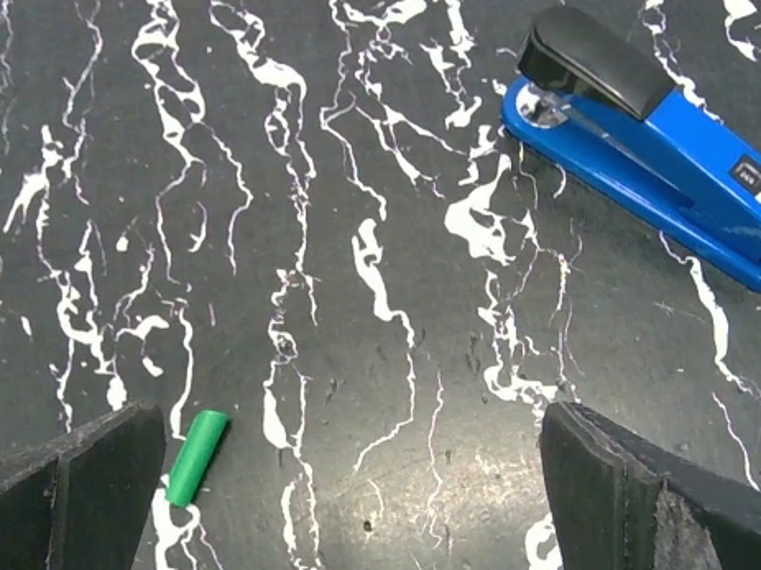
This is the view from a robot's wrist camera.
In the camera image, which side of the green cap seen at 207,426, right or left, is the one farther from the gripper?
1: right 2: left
2

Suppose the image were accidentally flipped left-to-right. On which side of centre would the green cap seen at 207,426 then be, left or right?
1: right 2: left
1

